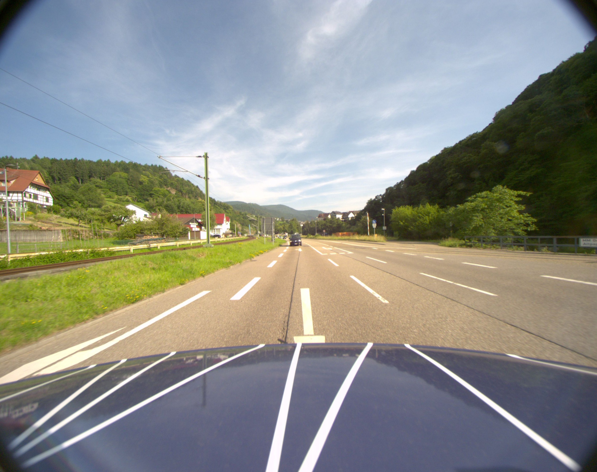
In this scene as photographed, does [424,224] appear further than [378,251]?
Yes

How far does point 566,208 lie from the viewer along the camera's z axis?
197 feet

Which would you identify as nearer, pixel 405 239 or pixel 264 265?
pixel 264 265

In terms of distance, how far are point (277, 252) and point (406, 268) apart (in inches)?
604

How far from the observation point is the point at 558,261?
34.9ft

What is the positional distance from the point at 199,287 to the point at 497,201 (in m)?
30.2

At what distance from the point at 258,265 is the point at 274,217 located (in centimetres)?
2379

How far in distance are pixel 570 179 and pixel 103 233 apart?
123m

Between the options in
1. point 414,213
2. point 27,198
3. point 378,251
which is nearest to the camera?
point 378,251

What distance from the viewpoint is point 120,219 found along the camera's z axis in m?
50.4

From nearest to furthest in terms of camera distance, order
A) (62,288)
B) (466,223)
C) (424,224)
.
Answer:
1. (62,288)
2. (466,223)
3. (424,224)

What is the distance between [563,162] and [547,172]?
4901 millimetres

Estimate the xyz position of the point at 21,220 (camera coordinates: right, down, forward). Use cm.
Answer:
(-4421, -278, 3336)

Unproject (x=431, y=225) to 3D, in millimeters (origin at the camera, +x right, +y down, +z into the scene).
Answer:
(23012, -2253, 36574)

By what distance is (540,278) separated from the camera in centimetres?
689

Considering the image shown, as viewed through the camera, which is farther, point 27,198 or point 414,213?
point 27,198

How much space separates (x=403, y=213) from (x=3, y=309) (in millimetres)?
45326

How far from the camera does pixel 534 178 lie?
7741 centimetres

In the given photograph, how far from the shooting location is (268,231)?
1435 inches

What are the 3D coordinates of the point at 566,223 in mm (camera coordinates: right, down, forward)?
(78662, -4227, 61821)

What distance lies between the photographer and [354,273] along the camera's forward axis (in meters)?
8.82

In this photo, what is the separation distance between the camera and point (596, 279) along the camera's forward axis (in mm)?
6475

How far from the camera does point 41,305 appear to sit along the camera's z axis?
4.20 m
